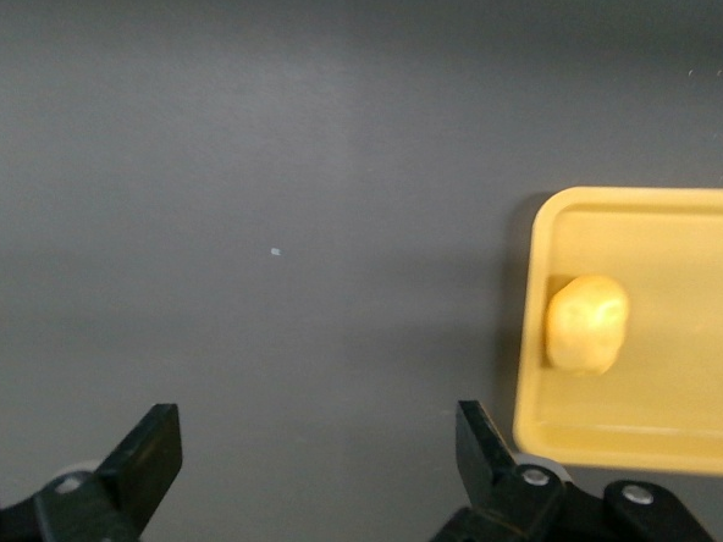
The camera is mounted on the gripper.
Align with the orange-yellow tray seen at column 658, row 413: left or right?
right
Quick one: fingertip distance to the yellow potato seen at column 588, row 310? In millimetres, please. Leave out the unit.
318
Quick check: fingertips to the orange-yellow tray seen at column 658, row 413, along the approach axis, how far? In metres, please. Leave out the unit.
0.287
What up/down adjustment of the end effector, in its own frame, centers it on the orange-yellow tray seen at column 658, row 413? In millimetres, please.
down: 119
